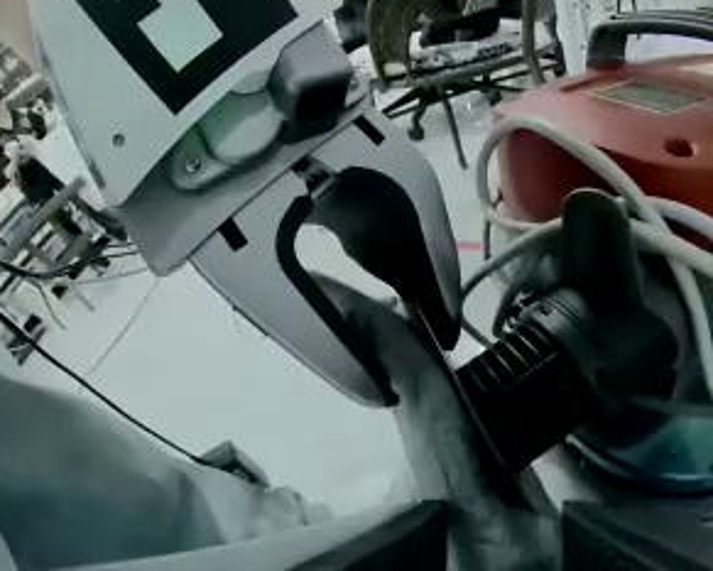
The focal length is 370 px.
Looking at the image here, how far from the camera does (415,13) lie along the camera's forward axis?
0.53m

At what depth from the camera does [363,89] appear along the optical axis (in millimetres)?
154

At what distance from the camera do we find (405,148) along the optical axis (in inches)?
6.39

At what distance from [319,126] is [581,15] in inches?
19.56

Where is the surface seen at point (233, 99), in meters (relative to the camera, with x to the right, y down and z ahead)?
(-0.049, -0.068, 0.142)

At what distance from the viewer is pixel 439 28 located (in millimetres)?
631

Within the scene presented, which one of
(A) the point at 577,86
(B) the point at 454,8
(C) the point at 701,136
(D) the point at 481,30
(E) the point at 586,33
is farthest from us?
(B) the point at 454,8

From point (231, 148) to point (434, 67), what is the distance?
625 mm

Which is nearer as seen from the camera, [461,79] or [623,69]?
[623,69]

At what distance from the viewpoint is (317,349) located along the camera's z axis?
15.6 centimetres

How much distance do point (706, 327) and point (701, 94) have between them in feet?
0.43

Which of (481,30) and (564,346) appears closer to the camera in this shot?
(564,346)

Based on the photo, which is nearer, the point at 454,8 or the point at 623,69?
the point at 623,69

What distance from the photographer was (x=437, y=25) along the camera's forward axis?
63.3cm

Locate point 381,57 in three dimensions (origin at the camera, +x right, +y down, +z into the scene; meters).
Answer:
(0.018, -0.399, 0.625)

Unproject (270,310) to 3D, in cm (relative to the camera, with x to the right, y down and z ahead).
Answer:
(-3.3, 0.9, 15.1)

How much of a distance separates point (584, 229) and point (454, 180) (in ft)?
3.65

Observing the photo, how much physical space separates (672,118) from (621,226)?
7.7 centimetres

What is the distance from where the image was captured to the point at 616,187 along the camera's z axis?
10.6 centimetres

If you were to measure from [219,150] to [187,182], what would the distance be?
0.052ft

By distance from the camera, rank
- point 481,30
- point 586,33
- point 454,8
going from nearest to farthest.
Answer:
1. point 586,33
2. point 481,30
3. point 454,8

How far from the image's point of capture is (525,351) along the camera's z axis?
130mm

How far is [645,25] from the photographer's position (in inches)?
5.41
